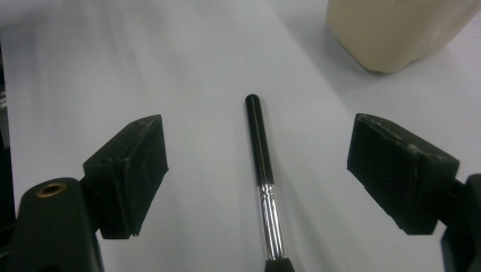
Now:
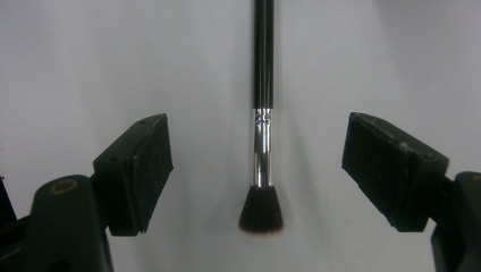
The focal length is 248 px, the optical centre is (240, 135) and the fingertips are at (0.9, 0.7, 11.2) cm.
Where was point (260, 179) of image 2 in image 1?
[273, 252]
